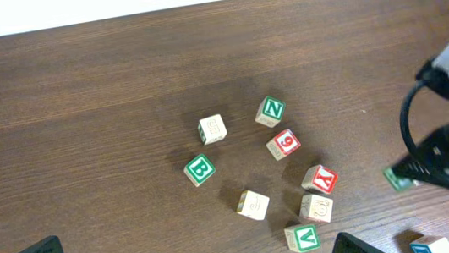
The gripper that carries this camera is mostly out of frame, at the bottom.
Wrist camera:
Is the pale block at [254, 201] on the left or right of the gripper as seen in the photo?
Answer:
Right.
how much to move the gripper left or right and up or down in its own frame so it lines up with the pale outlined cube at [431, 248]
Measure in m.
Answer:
0.312 m right, 0.205 m down.
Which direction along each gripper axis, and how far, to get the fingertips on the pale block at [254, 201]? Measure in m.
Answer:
0.071 m right, 0.143 m down, 0.223 m forward.
